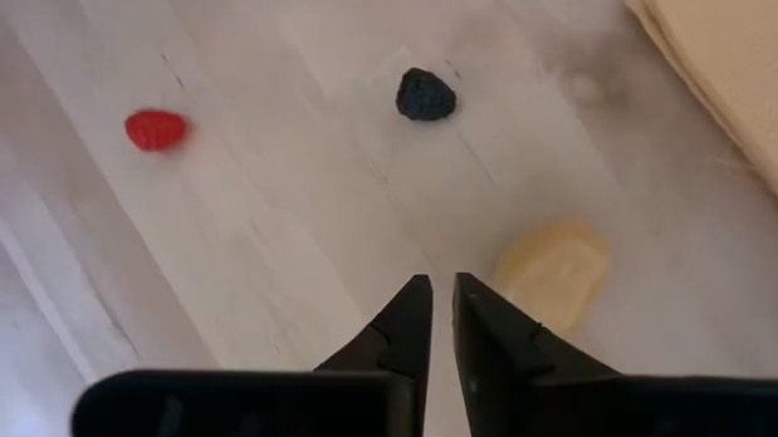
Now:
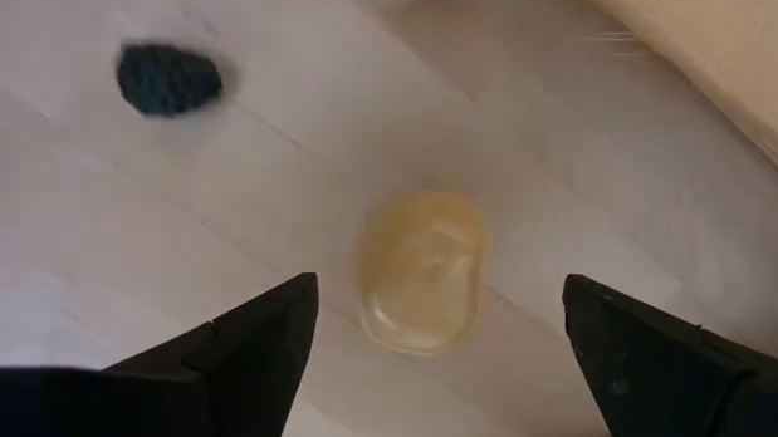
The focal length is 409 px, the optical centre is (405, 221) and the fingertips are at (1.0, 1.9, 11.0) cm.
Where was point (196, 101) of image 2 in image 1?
[435, 116]
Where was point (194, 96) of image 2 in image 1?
[435, 112]
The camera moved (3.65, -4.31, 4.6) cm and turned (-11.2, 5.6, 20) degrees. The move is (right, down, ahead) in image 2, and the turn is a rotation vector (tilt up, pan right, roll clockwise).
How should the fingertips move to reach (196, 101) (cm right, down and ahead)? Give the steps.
Same point in image 1: (435, 116)
Lens distortion: small
Without the rotation = (435, 116) rotated by (11.2, -5.6, -20) degrees = (341, 29)
Disparity in x = 341 − 196 = 145 px
Pixels from centre = 341 − 405 = -64 px
Depth = (focal length × move right − pixels from centre × move ahead) / disparity = (409 × 3.65 − (-64) × 4.6) / 145 = (1492.85 − (-294.4)) / 145 = 1787.25 / 145 = 12.3 cm
Right of the camera = (x − centre x) × depth / focal length = (196 − 405) × 12.3 / 409 = -6.3 cm
Down from the camera = (y − centre y) × depth / focal length = (101 − 221) × 12.3 / 409 = -3.6 cm
Offset = (right, down, depth) − fingertips = (-6.3, -3.6, 12.3) − (1.0, 1.9, 11.0) = (-7.3, -5.5, 1.3) cm
If I closed now, would that point be between the fingertips? no
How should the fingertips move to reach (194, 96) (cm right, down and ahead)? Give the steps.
Same point in image 1: (435, 112)
Lens distortion: small
Without the rotation = (435, 112) rotated by (11.2, -5.6, -20) degrees = (340, 25)
Disparity in x = 340 − 194 = 146 px
Pixels from centre = 340 − 405 = -65 px
Depth = (focal length × move right − pixels from centre × move ahead) / disparity = (409 × 3.65 − (-65) × 4.6) / 146 = (1492.85 − (-299)) / 146 = 1791.85 / 146 = 12.3 cm
Right of the camera = (x − centre x) × depth / focal length = (194 − 405) × 12.3 / 409 = -6.3 cm
Down from the camera = (y − centre y) × depth / focal length = (96 − 221) × 12.3 / 409 = -3.8 cm
Offset = (right, down, depth) − fingertips = (-6.3, -3.8, 12.3) − (1.0, 1.9, 11.0) = (-7.3, -5.7, 1.3) cm
If I closed now, would that point be between the fingertips? no
